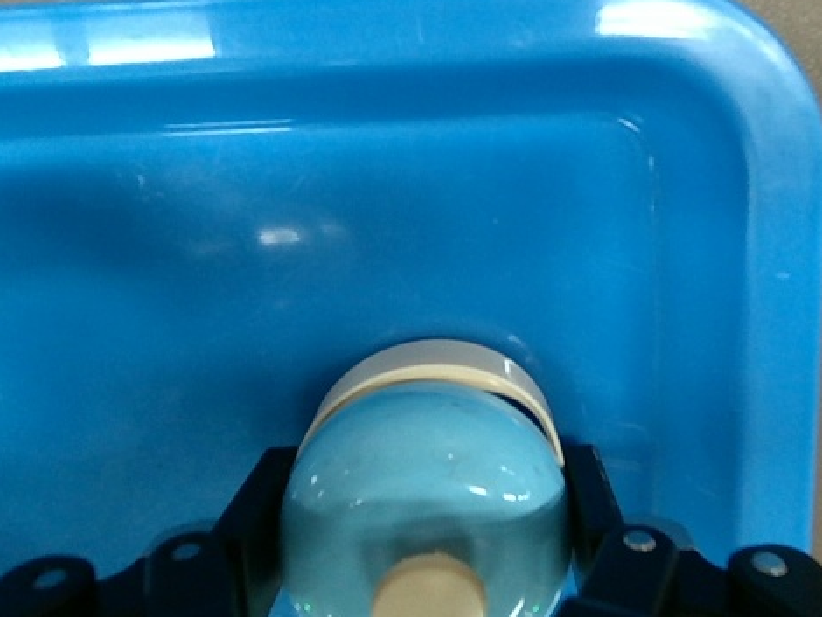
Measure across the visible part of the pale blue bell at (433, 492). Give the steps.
Physical size ~ 5.3 cm
Endpoints: (285, 492), (565, 492)
Apparent size = 565 - 285 = 280 px
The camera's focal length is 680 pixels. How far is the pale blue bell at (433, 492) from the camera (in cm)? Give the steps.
Depth = focal length * physical size / apparent size = 680 * 5.3 / 280 = 12.9 cm
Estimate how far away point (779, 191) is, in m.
0.117
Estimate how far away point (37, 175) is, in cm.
15.2
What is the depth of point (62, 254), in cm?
15.6
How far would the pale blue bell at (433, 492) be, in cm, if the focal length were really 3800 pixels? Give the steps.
Depth = focal length * physical size / apparent size = 3800 * 5.3 / 280 = 71.9 cm
